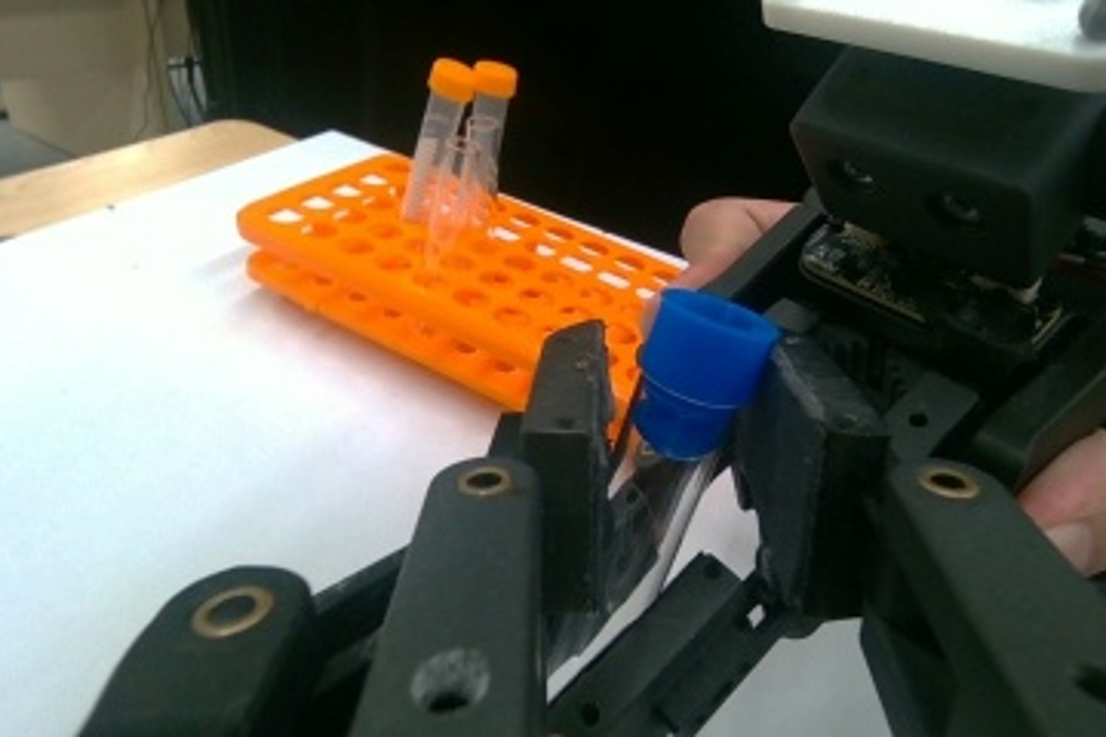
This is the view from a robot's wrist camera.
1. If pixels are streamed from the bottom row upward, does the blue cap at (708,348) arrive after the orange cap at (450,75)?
No.
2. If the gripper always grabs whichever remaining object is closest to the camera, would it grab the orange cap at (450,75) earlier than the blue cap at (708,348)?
No.
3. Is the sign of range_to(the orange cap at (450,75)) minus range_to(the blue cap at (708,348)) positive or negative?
Positive.
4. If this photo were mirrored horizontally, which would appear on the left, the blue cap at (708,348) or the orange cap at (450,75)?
The blue cap.
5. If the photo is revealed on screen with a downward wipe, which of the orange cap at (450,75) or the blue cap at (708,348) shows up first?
The orange cap.
